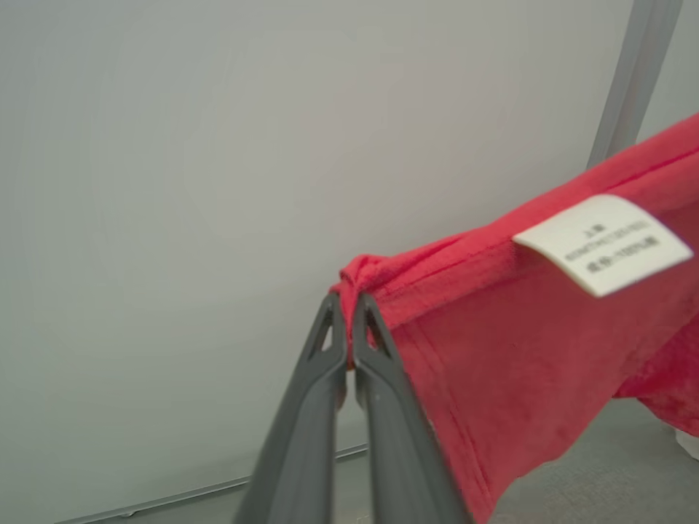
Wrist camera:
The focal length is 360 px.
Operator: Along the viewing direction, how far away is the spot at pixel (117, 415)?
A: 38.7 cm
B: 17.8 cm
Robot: A: 38.7 cm
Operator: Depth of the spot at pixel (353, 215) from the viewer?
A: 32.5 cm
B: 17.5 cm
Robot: A: 32.5 cm
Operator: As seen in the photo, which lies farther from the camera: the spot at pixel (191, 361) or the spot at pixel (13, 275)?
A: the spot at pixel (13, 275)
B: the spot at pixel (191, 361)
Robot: B: the spot at pixel (191, 361)
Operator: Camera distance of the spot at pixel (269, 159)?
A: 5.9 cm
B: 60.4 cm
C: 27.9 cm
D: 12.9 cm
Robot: C: 27.9 cm
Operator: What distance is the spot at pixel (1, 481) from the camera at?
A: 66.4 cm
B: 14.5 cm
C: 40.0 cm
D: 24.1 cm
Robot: C: 40.0 cm
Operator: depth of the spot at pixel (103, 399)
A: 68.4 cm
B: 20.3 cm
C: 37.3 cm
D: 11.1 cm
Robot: C: 37.3 cm
